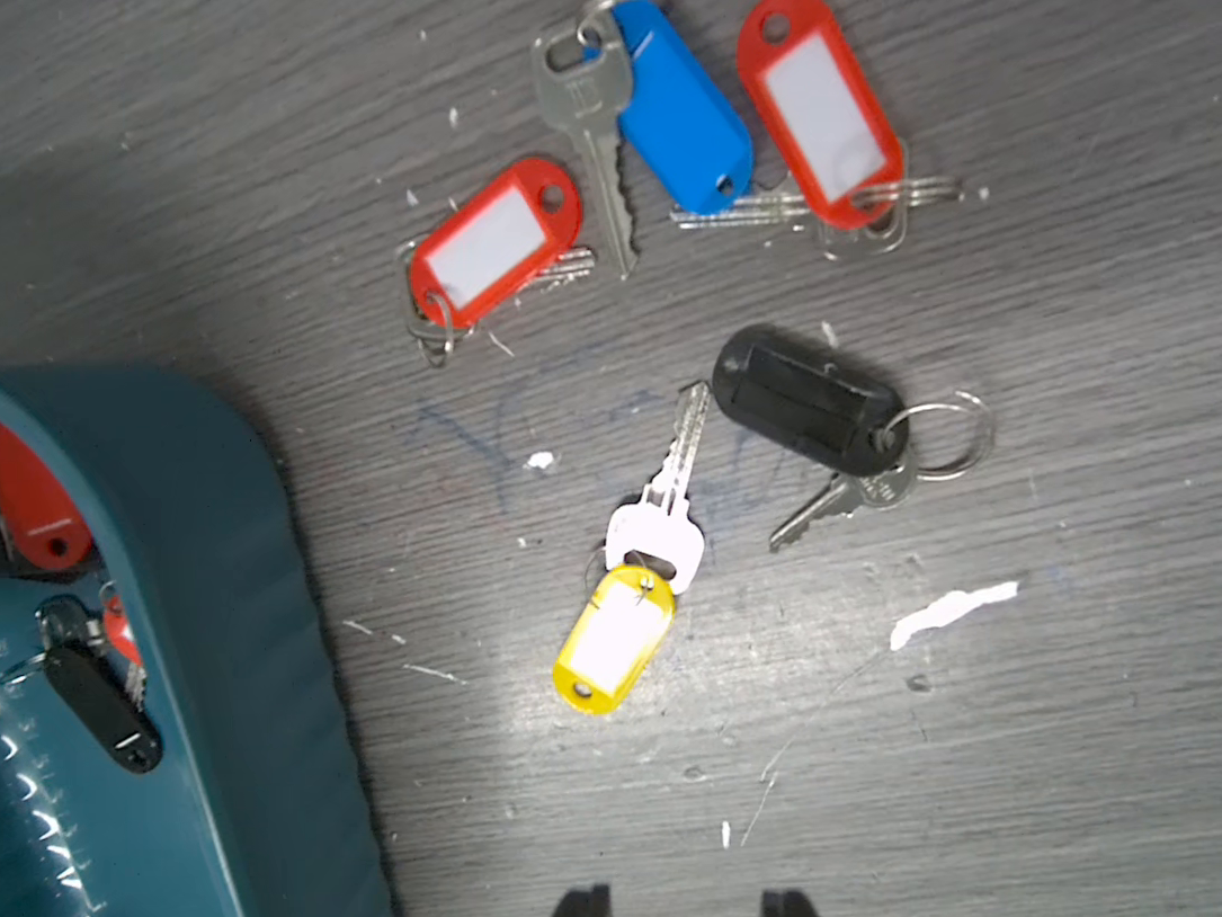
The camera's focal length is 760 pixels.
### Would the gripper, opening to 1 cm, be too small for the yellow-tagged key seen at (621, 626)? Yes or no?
yes

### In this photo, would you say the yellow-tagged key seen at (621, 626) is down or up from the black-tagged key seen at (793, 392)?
down

